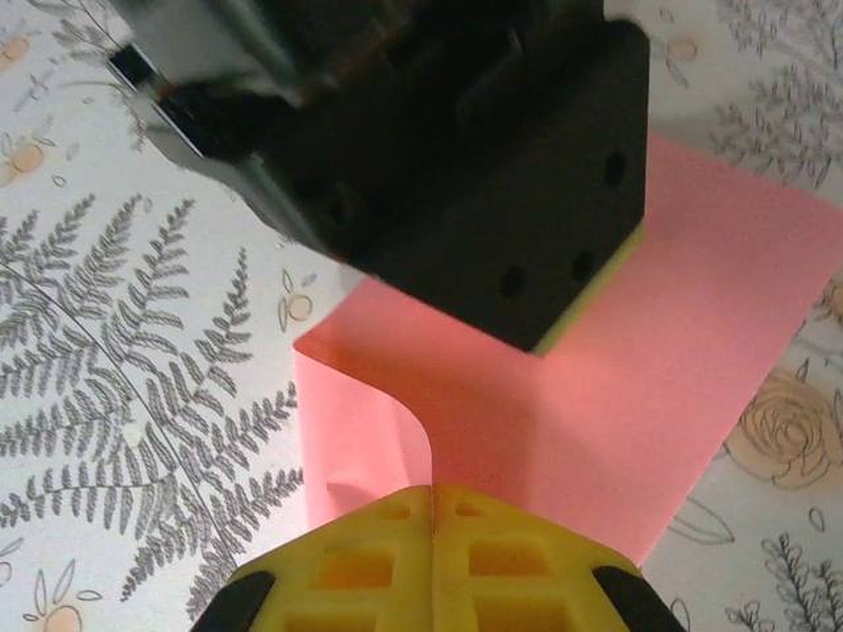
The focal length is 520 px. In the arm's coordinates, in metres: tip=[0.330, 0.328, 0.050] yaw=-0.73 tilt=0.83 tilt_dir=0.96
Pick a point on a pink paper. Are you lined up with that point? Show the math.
Pink paper: pixel (596, 435)
Spot straight below the gripper: (449, 513)
Offset right in the picture ≈ 0.037 m
Offset up in the picture ≈ 0.017 m
Picture right, in the arm's axes = (cos(yaw), sin(yaw)) = (cos(-0.73), sin(-0.73)) = (0.745, -0.667)
Picture up, in the arm's axes = (-sin(yaw), cos(yaw)) = (0.667, 0.745)
Move = offset right × picture right + offset up × picture up = 0.037 × (0.745, -0.667) + 0.017 × (0.667, 0.745) = (0.039, -0.012) m
Target = tip + move = (0.330, 0.328) + (0.039, -0.012) = (0.369, 0.316) m
Distance to move = √(0.039² + (-0.012)²) = 0.041 m
Lined up (within 0.02 m)? 0.041 ≥ 0.02, so no
